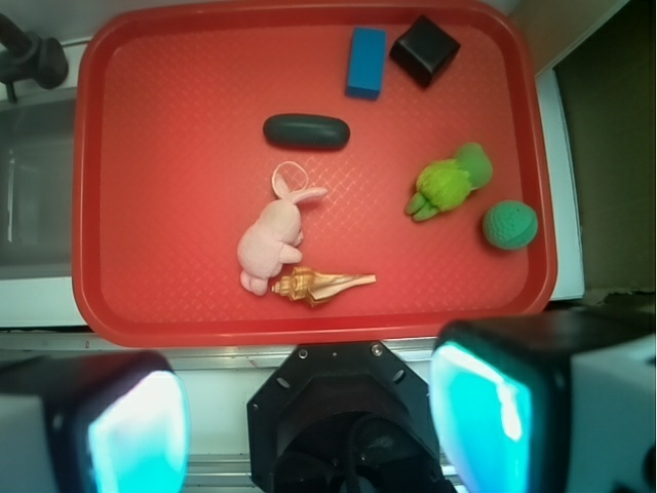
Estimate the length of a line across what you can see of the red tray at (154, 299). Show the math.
Physical span ≈ 40.6 cm
Edge pixels: (74, 178), (545, 163)
Span in pixels = √((545 − 74)² + (178 − 163)²) = 471 px
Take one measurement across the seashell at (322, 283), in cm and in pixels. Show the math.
Physical span ≈ 2.5 cm
Edge pixels: (321, 303), (324, 273)
Span in pixels = √((324 − 321)² + (303 − 273)²) = 30 px
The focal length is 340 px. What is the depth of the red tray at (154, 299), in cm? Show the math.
Distance = focal length × physical span ÷ span in pixels = 340 × 40.6 ÷ 471 = 29.3 cm
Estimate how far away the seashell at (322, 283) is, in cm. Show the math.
Distance = focal length × physical span ÷ span in pixels = 340 × 2.5 ÷ 30 = 28.3 cm
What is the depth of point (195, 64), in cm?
29.8
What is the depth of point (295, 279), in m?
0.26
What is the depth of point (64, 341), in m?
0.28
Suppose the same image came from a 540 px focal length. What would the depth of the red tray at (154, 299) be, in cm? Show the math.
Distance = focal length × physical span ÷ span in pixels = 540 × 40.6 ÷ 471 = 46.5 cm
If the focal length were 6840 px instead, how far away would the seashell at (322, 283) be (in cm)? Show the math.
Distance = focal length × physical span ÷ span in pixels = 6840 × 2.5 ÷ 30 = 570.0 cm
